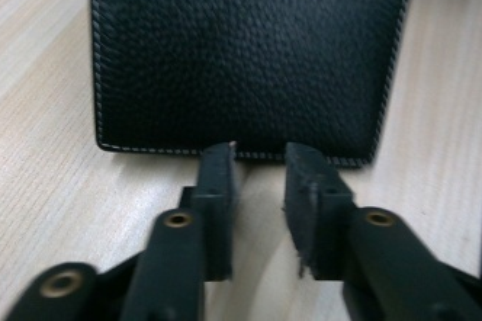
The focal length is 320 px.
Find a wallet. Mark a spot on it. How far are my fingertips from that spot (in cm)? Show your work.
Where the fingertips would meet: pixel (260, 167), depth ~ 11.4 cm
Wallet: pixel (243, 57), depth ~ 8.9 cm
Ahead = object depth - fingertip depth = 8.9 - 11.4 = -2.5 cm
Right of the fingertips ~ -0.7 cm
Down from the fingertips ~ -3.3 cm
Straight-line distance = sqrt(ahead**2 + right**2 + down**2) = sqrt((-2.5)**2 + (-0.7)**2 + (-3.3)**2) = 4.2 cm
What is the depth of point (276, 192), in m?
0.114
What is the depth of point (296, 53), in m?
0.088
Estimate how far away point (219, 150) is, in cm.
9.2
